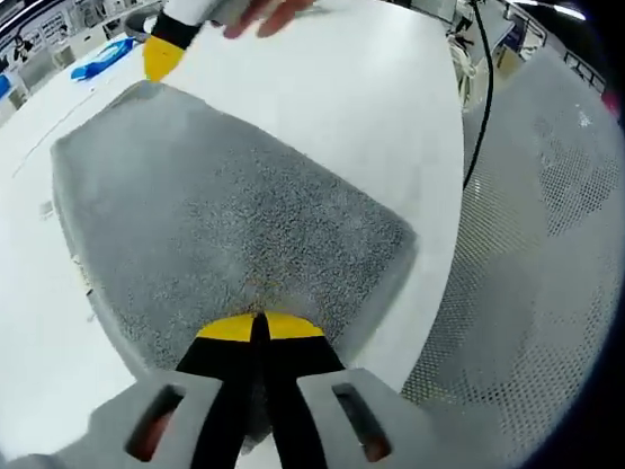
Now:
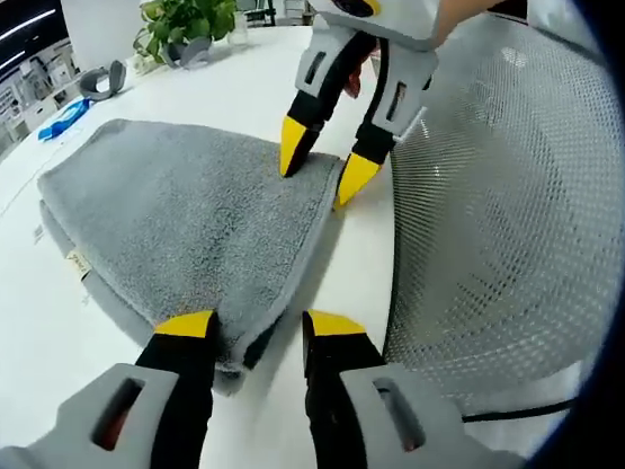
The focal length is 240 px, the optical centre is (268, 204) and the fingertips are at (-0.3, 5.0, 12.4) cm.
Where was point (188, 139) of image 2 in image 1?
[223, 131]
